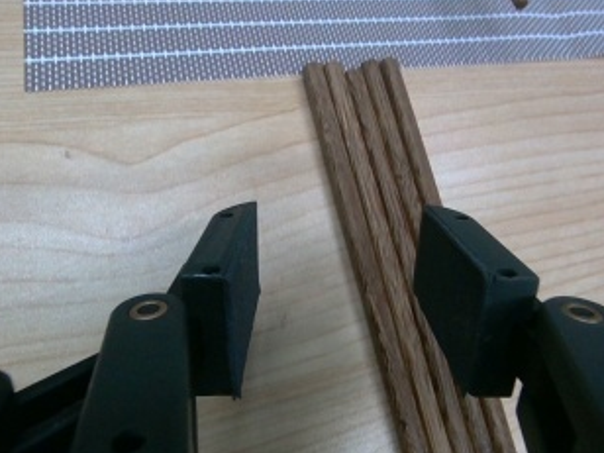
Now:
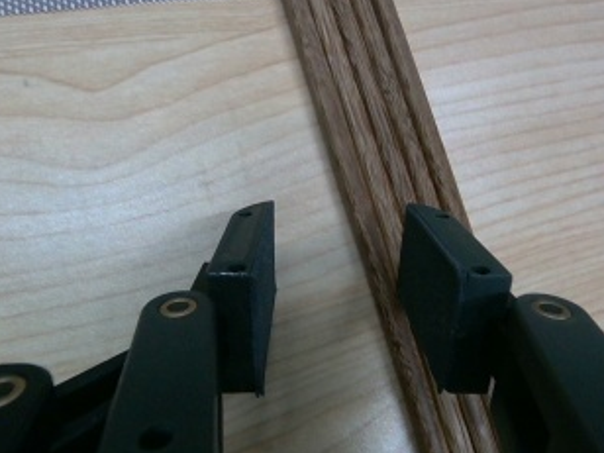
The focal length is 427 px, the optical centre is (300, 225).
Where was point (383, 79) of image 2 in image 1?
[395, 164]
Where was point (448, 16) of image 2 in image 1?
[455, 104]
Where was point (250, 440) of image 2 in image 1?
out of view
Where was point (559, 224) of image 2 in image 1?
hidden
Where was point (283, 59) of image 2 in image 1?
[304, 140]
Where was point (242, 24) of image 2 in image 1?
[267, 105]
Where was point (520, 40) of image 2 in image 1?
[521, 128]
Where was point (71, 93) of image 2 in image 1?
[108, 165]
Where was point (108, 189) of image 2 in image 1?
[138, 259]
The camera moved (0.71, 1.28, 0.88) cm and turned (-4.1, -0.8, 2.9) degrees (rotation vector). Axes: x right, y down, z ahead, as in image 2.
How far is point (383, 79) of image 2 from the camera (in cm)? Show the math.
Match in image 1: (395, 164)
Lens distortion: small
Without the rotation = (395, 164) rotated by (4.1, 0.8, -2.9) degrees = (399, 127)
Shift in y = 127 - 79 = 48 px
Pixels from centre = 127 - 225 = -98 px
Depth = (focal length × move down - pixels from centre × move ahead) / shift = (427 × 1.28 - (-98) × 0.88) / 48 = (546.56 - (-86.24)) / 48 = 632.8 / 48 = 13.2 cm
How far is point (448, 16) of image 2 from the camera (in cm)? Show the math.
Match in image 1: (455, 104)
Lens distortion: small
Without the rotation = (455, 104) rotated by (4.1, 0.8, -2.9) degrees = (458, 61)
Shift in y = 61 - 16 = 45 px
Pixels from centre = 61 - 225 = -164 px
Depth = (focal length × move down - pixels from centre × move ahead) / shift = (427 × 1.28 - (-164) × 0.88) / 45 = (546.56 - (-144.32)) / 45 = 690.88 / 45 = 15.4 cm
